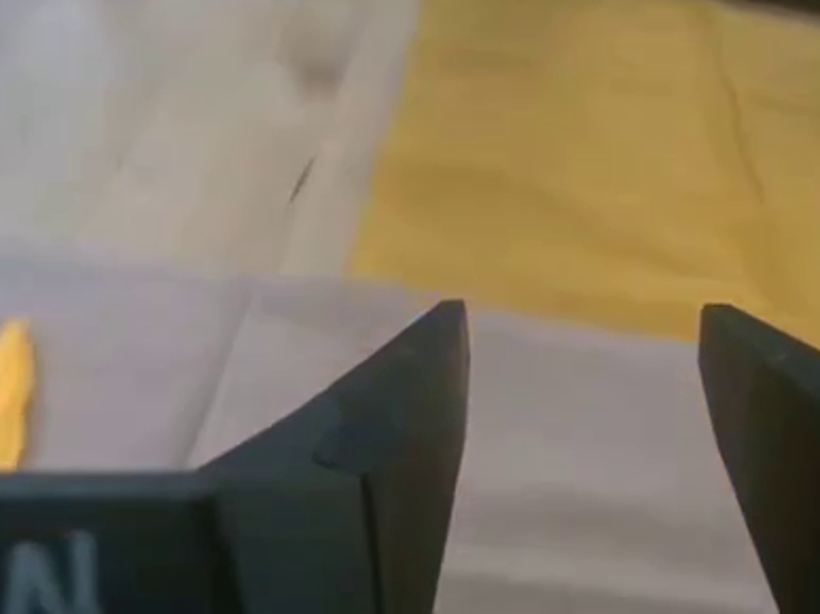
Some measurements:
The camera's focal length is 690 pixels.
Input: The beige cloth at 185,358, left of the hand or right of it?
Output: To reach the beige cloth at 185,358, the hand has to go left.
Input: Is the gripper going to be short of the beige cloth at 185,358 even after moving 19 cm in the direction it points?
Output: no
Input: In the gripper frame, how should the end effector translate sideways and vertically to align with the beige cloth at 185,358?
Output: To line the gripper up with the beige cloth at 185,358 in its own frame, it should move 13.8 cm left and 8.8 cm down.
